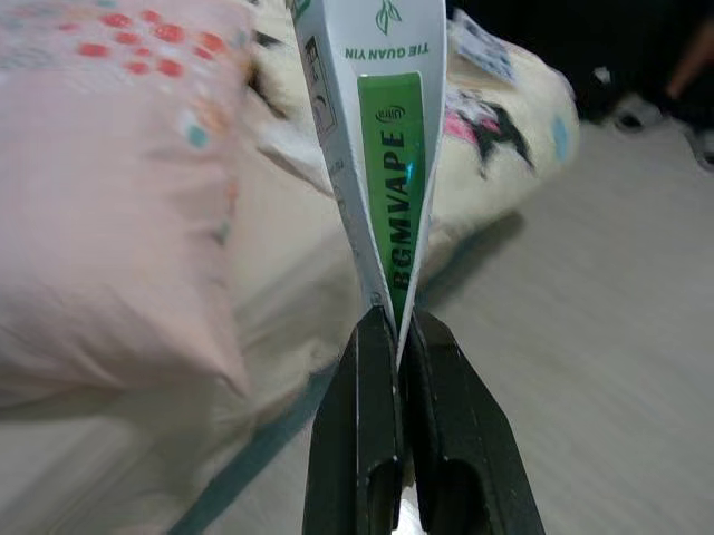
Estimate the distance from the camera to the flat white-and-green paper packet at (386, 155). Answer in a sentence. Answer: The camera is separated from the flat white-and-green paper packet at (386, 155) by 11.9 centimeters.
Is it the spot at (260, 244) or the spot at (312, 324) that's closer to the camera? Answer in a sentence. Answer: Of the spot at (260, 244) and the spot at (312, 324), nearest the camera position is the spot at (260, 244).
How far does the spot at (393, 480) lie from the point of view of this shot? Answer in a sentence. Answer: The spot at (393, 480) lies at roughly 6.7 centimeters from the camera.
So how far away from us is the spot at (242, 298) in this picture? Answer in a sentence. Answer: Measured from the camera, the spot at (242, 298) is 51.1 centimeters away.
Of the spot at (58, 164) and the spot at (282, 272), which lies nearer to the camera? Answer in a sentence. Answer: Between the spot at (58, 164) and the spot at (282, 272), the one closer to the camera is the spot at (58, 164).
